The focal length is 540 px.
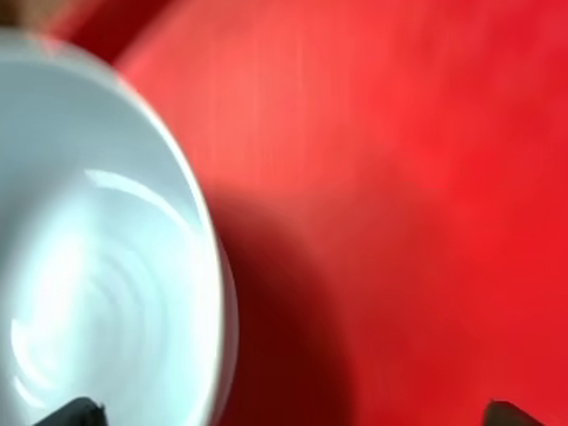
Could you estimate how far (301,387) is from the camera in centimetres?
13.0

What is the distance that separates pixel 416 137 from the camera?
0.454ft

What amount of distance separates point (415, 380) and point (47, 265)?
9.8 centimetres

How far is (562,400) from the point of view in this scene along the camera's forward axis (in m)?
0.118

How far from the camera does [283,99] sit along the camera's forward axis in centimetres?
14.9

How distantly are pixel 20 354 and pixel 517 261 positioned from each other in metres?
0.128

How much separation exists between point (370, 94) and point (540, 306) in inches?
2.67

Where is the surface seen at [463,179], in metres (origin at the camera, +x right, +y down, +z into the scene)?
(0.045, -0.008, 0.133)

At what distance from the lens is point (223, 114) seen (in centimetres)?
15.2

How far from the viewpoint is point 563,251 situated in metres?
0.124

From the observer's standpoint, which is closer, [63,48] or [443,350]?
[443,350]

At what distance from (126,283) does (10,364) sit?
0.038 metres

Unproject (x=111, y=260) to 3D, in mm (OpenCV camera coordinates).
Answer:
(-44, 12, 139)

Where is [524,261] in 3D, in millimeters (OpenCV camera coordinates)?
(57, 12, 126)

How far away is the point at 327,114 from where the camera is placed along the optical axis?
14.5 cm

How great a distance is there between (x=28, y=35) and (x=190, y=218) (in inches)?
3.71

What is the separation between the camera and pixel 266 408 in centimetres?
13.1

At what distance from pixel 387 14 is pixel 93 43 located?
0.279ft

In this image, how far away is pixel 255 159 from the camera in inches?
5.79
